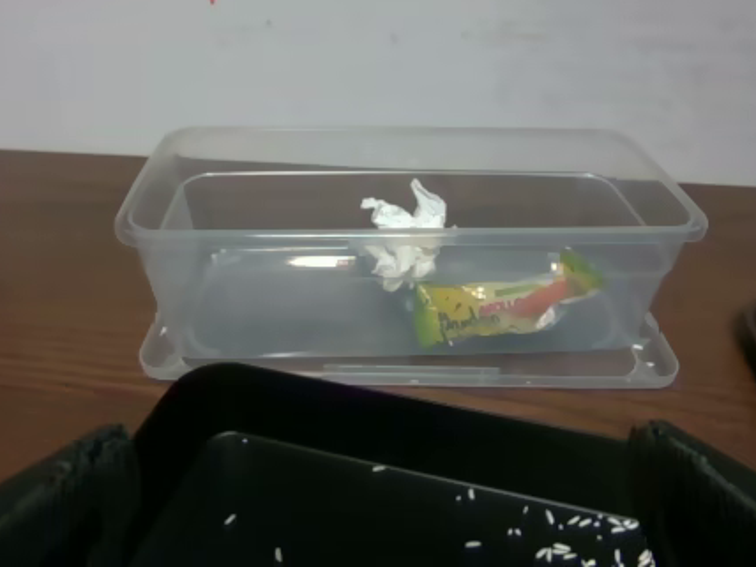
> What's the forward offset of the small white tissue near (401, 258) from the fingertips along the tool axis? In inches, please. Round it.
8 in
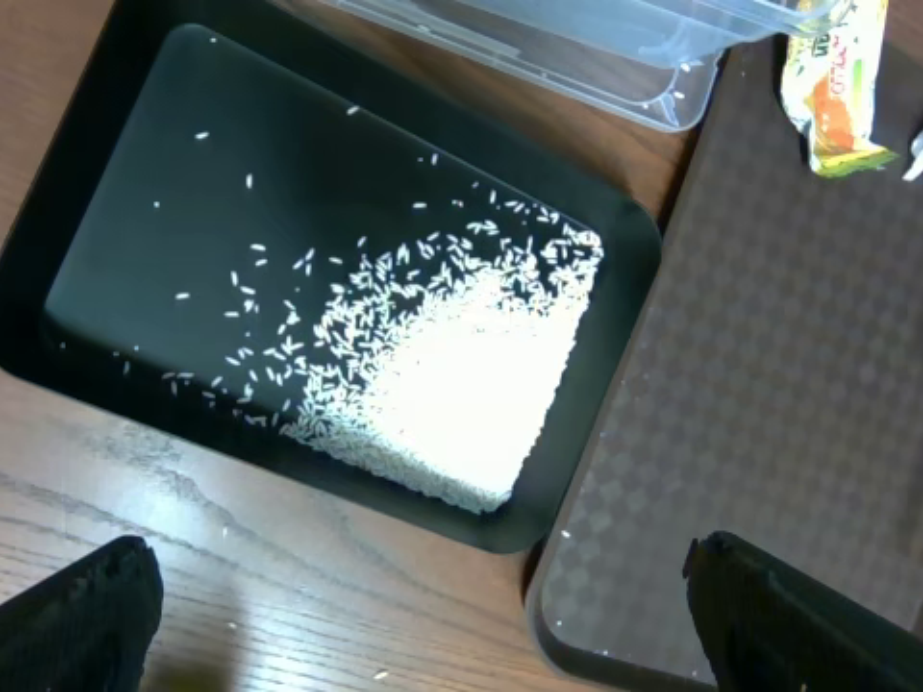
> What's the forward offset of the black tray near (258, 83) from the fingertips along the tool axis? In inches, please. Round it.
10 in
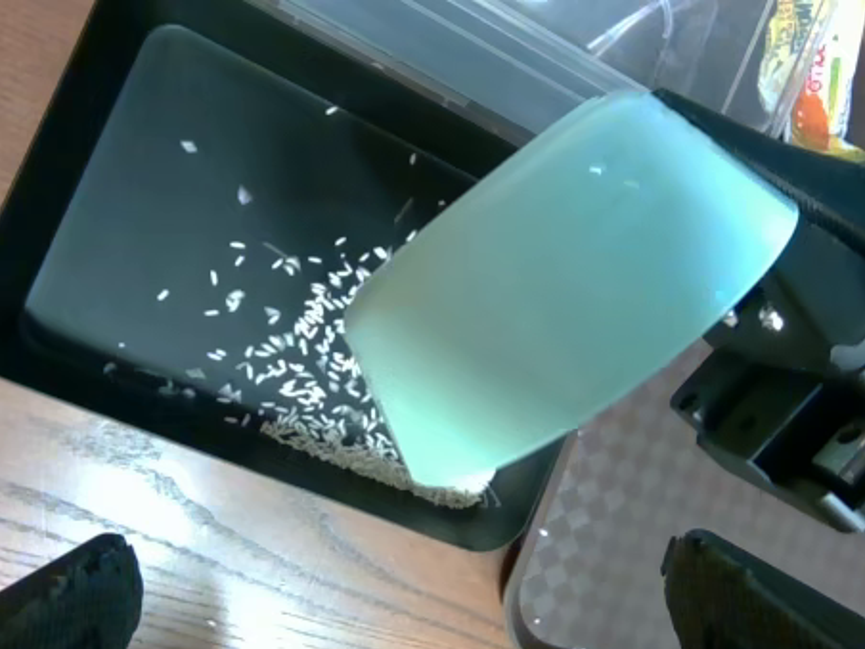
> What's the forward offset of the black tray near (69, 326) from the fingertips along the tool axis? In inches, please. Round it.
8 in
